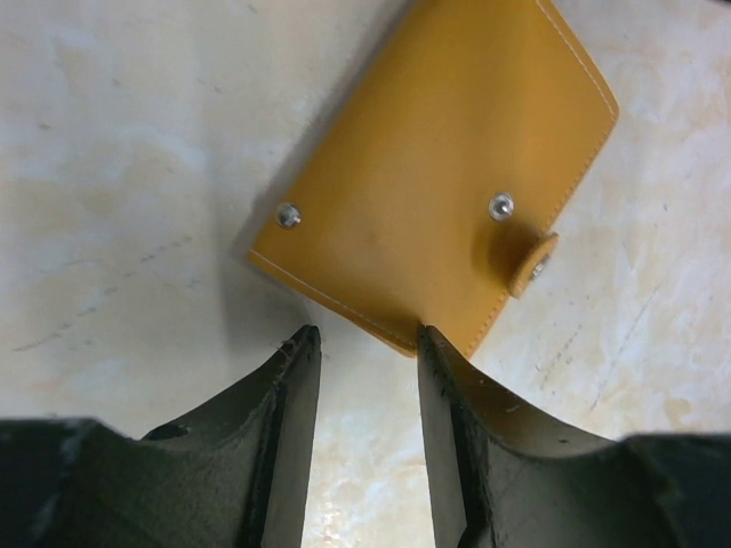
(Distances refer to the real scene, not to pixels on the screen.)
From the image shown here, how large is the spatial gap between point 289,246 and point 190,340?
1.52 inches

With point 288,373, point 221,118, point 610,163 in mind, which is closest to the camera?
point 288,373

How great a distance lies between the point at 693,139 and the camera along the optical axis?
8.23 inches

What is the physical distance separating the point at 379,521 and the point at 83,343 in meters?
0.127

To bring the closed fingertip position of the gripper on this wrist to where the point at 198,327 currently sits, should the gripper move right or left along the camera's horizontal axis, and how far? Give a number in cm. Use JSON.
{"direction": "left", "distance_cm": 4.7}

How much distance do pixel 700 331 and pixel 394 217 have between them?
0.205 m

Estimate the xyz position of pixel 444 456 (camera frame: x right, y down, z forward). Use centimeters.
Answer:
(1.5, 3.4, 9.2)

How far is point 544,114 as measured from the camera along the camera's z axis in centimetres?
15.2

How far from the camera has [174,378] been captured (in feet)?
0.454

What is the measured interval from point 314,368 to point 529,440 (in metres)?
0.069

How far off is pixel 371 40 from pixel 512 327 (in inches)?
4.56

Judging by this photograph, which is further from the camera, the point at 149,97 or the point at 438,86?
the point at 438,86

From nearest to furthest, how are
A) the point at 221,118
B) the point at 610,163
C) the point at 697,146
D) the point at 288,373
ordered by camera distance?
the point at 288,373 < the point at 221,118 < the point at 610,163 < the point at 697,146

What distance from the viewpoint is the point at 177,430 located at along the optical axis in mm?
73

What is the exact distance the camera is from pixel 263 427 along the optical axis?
0.079 metres

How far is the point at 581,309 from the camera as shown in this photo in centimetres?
20.7

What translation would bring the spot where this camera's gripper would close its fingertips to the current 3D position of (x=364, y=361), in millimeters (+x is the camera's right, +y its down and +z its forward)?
(-1, 10, 16)

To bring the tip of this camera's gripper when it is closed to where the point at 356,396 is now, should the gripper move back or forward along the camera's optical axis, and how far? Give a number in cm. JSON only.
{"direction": "forward", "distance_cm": 1.9}

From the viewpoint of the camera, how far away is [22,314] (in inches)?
4.62

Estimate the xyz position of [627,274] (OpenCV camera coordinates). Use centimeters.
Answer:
(11.5, 0.0, 21.4)

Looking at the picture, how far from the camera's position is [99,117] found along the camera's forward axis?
113 mm

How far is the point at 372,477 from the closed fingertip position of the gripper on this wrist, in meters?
0.065

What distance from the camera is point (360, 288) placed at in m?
0.145

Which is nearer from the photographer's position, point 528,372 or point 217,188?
point 217,188

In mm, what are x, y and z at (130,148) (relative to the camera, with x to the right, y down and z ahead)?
(-56, -30, 118)

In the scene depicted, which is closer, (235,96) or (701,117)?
(235,96)

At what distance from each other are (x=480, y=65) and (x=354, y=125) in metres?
0.041
